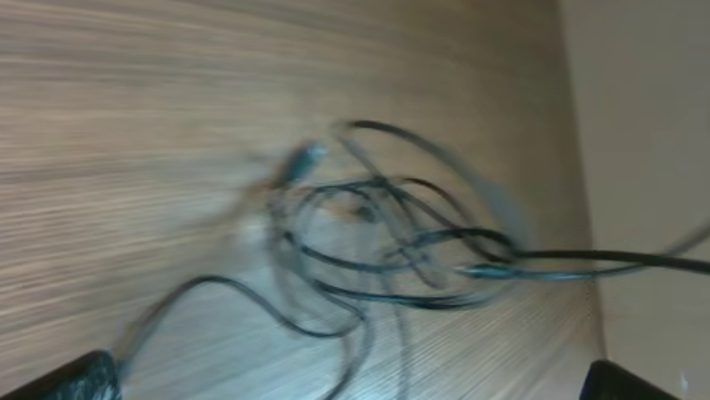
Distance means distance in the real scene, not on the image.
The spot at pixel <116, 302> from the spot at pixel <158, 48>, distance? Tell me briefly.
About 14.6 cm apart.
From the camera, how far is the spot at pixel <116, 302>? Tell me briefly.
Depth: 25.2 cm.
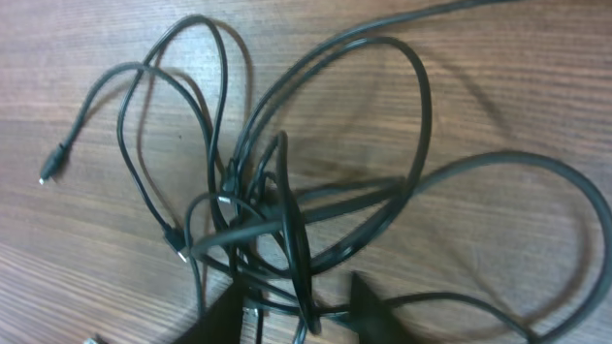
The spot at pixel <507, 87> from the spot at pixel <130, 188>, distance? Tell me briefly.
About 23.3 cm apart.
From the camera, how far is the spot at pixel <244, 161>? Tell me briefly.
Depth: 18.0 cm.
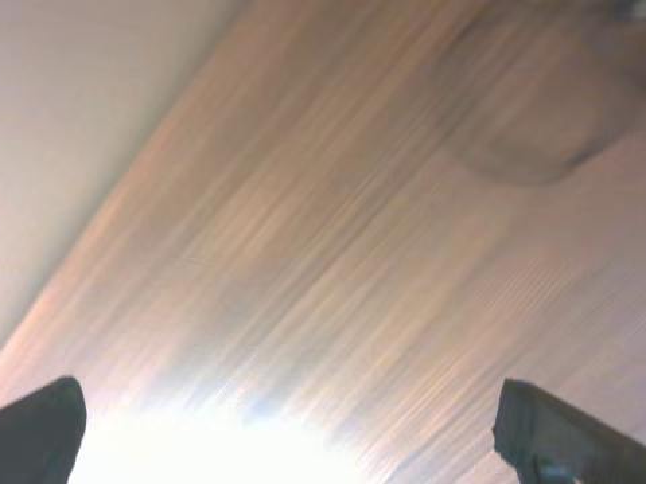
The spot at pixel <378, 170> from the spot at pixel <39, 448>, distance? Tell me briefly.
About 31.7 cm apart.
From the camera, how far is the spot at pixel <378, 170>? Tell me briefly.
Depth: 36.1 cm.
